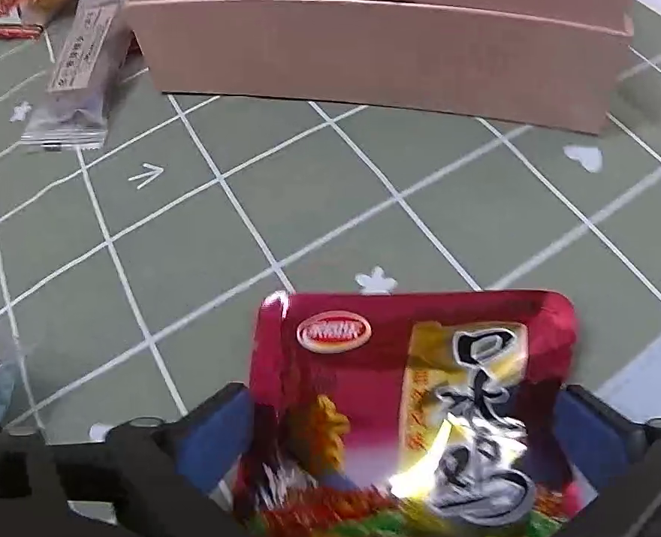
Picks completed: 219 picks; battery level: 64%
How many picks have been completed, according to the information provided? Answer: 219 picks
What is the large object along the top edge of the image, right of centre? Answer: A pink box
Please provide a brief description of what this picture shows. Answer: A gripper is positioned around a shiny red packet above a grey-green surface patterned with white lines, with a pink box and small wrapped items beyond it.
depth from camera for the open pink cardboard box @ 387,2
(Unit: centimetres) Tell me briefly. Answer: From the lens, the open pink cardboard box @ 387,2 is about 18cm away.
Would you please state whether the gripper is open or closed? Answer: Partly open, around an item
